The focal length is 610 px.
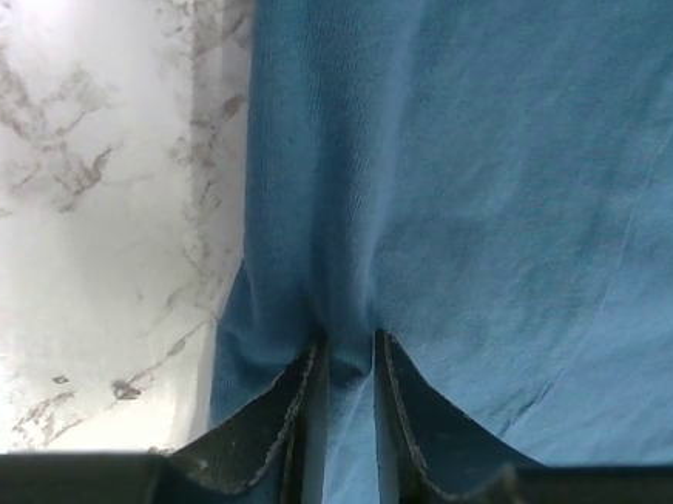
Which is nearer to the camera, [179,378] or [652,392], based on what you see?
[179,378]

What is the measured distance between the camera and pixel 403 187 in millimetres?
136

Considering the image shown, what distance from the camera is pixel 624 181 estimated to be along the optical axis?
15.5 cm

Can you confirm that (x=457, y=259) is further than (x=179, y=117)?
Yes

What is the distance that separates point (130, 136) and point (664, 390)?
20.7 centimetres

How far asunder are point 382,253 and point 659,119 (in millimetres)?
78

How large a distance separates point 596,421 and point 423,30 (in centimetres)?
16.2

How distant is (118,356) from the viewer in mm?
132

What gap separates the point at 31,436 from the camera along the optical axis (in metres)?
0.135

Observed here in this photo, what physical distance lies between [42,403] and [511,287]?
0.116 m

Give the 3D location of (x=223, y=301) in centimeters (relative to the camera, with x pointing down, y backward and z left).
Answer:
(1.1, -13.4, 2.5)

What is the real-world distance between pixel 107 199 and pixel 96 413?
54 millimetres

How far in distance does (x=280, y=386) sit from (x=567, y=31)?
0.096m

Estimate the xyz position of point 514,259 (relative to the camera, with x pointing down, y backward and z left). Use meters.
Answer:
(0.002, -0.155, -0.046)

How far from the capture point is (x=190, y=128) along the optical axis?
111 mm

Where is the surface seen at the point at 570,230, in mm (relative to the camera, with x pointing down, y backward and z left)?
(-6, -157, -61)

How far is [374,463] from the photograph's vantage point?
18.1 centimetres

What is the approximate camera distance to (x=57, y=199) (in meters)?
0.110

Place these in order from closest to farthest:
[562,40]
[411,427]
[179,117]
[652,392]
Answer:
[411,427] → [179,117] → [562,40] → [652,392]

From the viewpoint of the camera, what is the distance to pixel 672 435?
0.785 ft

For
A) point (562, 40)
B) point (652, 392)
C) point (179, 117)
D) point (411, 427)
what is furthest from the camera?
point (652, 392)

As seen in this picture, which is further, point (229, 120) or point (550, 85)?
point (550, 85)

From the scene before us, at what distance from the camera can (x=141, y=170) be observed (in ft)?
0.368
